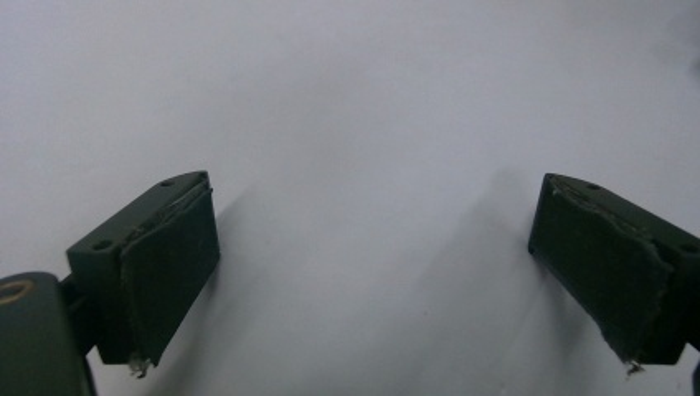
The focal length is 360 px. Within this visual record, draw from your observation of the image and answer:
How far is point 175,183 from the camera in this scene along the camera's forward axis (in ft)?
0.271

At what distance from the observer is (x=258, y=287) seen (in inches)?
3.79

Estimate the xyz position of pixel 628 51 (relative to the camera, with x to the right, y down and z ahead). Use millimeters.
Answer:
(104, -54, 132)

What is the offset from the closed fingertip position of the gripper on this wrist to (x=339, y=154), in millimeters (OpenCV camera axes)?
(-14, -20, 0)

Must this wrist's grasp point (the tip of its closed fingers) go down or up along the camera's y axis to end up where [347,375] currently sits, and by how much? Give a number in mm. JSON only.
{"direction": "down", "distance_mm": 38}

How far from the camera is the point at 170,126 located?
11.6cm

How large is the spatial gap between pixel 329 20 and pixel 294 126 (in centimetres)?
4.9

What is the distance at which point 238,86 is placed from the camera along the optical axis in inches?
4.82

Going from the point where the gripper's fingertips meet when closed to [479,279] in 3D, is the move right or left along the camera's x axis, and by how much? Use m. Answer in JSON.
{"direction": "right", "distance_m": 0.026}

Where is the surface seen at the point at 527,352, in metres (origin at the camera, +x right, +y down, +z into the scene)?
(0.046, 0.040, 0.091)

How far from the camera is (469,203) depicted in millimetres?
107

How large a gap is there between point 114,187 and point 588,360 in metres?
0.137

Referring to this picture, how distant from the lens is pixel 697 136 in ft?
0.354

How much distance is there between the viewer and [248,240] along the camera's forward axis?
3.99 inches

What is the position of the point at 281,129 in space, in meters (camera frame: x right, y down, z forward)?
(-0.022, -0.022, 0.116)

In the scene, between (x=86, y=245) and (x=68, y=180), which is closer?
(x=86, y=245)

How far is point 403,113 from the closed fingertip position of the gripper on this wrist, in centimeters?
3.6

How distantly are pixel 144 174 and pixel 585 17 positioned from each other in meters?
0.169

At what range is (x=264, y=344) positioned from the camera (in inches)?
3.58

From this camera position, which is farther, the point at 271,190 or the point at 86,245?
the point at 271,190

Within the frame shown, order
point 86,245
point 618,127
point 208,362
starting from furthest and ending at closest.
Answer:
point 618,127, point 208,362, point 86,245

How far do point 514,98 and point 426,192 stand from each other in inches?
1.93

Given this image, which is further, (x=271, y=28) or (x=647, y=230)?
(x=271, y=28)

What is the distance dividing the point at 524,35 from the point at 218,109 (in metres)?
0.115

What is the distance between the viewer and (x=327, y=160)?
0.366ft

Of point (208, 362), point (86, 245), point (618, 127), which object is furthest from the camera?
point (618, 127)
